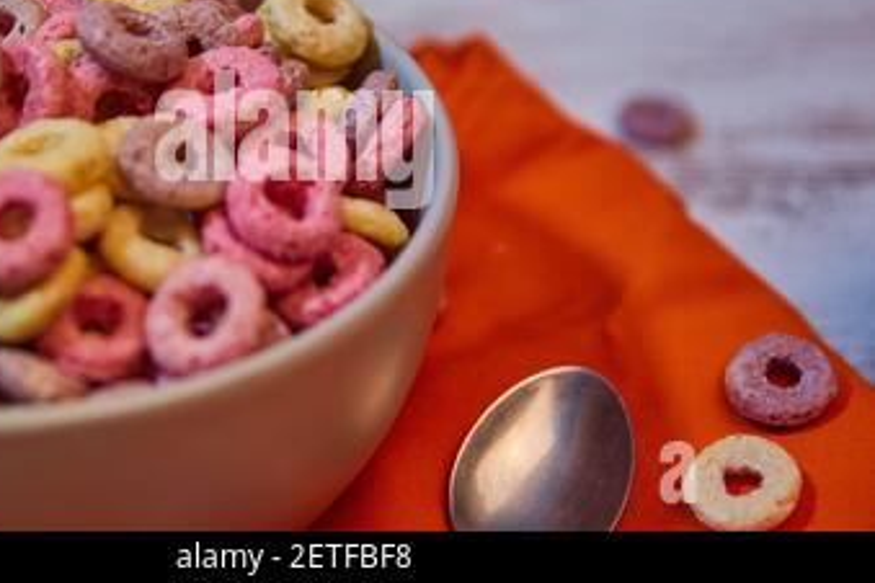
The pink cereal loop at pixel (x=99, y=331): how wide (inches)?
0.6
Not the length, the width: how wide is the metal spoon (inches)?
1.3
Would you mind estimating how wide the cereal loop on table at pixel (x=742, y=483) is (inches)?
0.8
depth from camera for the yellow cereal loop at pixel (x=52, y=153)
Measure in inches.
12.6
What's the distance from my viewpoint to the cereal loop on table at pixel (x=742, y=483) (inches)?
14.3
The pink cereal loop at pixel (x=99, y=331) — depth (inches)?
12.6
